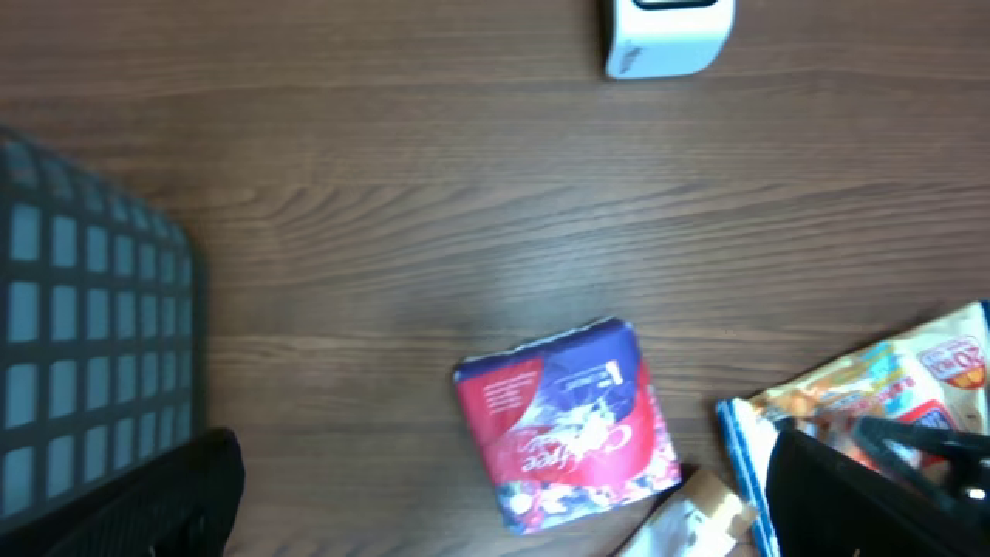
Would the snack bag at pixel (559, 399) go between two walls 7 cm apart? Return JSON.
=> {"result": false}
